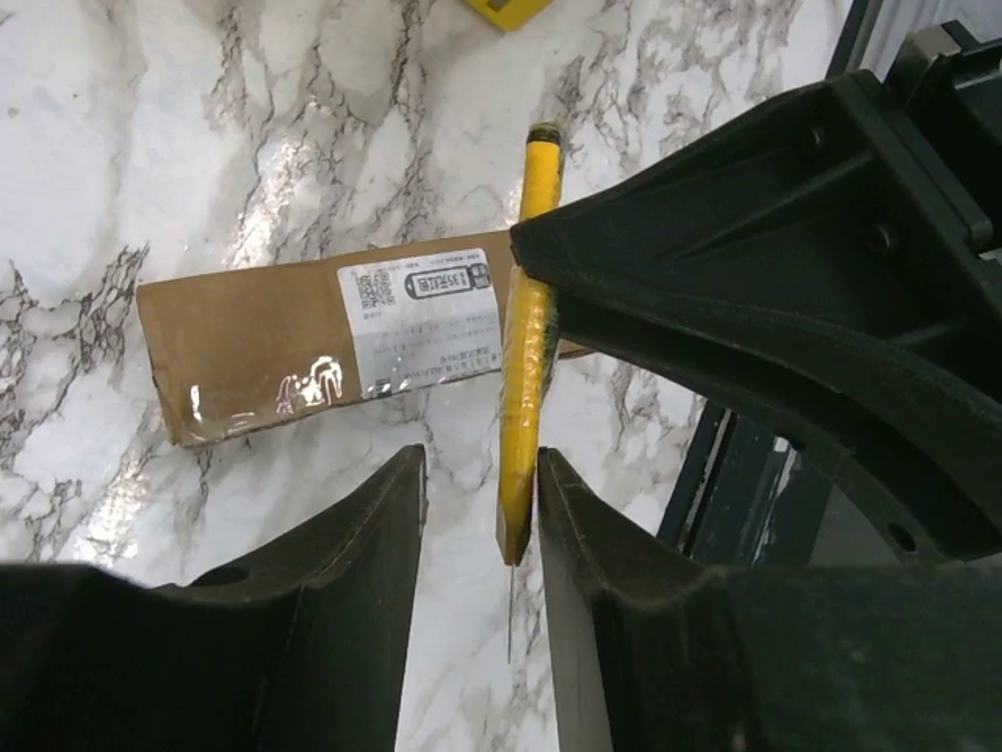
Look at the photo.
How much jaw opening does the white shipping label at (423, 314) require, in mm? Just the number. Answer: 73
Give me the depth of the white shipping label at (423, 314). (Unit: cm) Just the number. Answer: 29.7
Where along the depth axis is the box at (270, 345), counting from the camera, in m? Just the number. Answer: 0.270
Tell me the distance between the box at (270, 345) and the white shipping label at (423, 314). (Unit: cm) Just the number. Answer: 7.2
